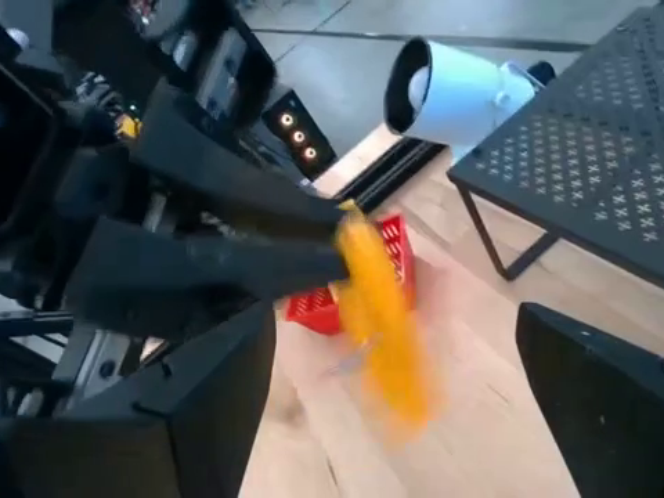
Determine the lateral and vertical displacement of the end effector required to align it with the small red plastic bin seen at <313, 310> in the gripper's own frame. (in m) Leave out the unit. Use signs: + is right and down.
-0.063, 0.193
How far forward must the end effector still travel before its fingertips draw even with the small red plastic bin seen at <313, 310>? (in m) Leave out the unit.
0.361
